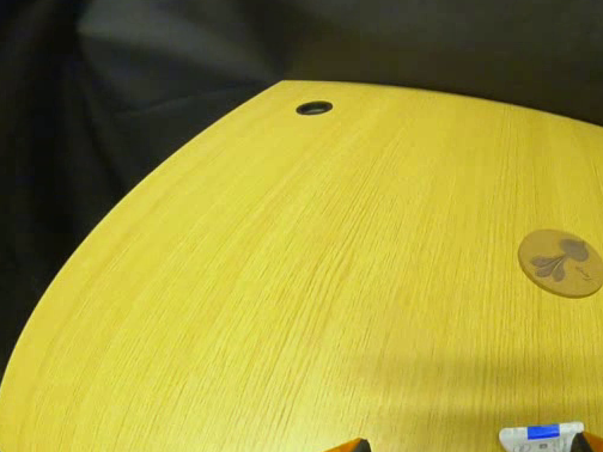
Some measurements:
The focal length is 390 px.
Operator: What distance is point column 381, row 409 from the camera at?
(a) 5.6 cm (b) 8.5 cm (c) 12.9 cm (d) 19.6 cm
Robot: d
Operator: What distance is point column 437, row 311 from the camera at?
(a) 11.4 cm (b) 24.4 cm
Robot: b
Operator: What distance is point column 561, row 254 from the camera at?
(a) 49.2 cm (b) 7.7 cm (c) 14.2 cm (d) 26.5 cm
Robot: d
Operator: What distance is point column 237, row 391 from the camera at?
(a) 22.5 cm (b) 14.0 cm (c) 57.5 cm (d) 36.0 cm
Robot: a
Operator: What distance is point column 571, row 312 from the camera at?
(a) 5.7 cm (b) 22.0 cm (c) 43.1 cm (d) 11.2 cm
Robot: b
